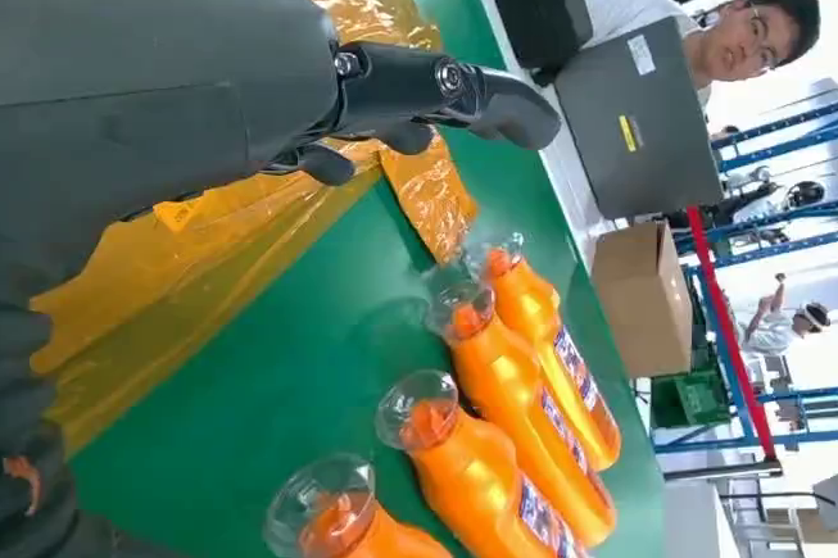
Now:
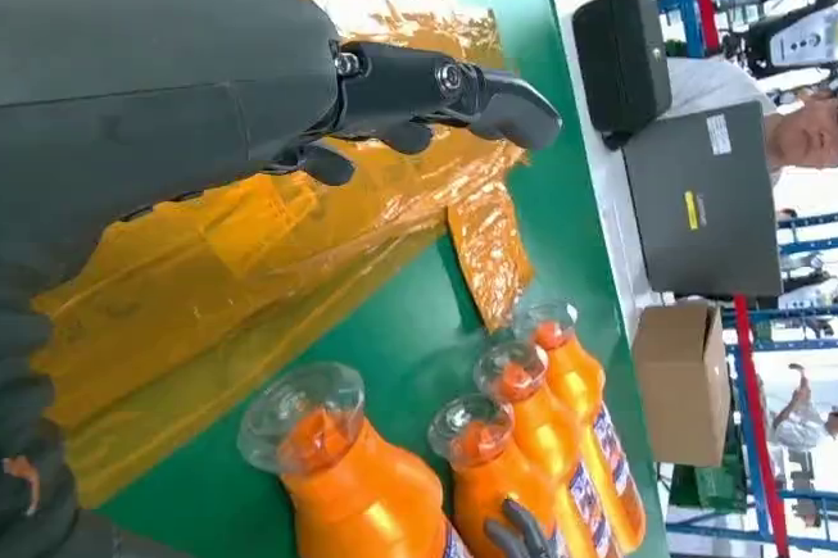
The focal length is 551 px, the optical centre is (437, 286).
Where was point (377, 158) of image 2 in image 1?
hidden
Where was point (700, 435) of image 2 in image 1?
[665, 341]
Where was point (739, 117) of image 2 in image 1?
[658, 35]
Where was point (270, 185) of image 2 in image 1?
hidden
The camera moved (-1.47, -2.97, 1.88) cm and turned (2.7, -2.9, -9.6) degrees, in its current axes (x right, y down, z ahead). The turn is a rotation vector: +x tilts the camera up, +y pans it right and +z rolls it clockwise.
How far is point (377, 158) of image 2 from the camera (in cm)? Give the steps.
Same point in image 1: hidden, so can't triangulate
Depth by eye ~ 35.7 cm
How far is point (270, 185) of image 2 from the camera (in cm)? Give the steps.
Same point in image 1: hidden, so can't triangulate
Depth by eye ~ 27.3 cm
